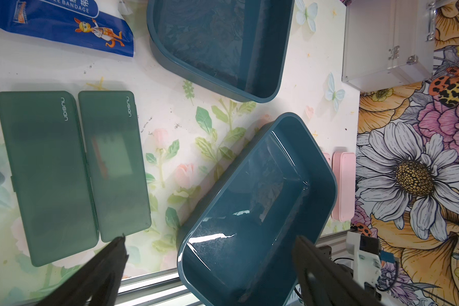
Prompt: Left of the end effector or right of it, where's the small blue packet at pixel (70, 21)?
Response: left

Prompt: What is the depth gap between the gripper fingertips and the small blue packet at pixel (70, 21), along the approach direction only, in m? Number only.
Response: 0.199

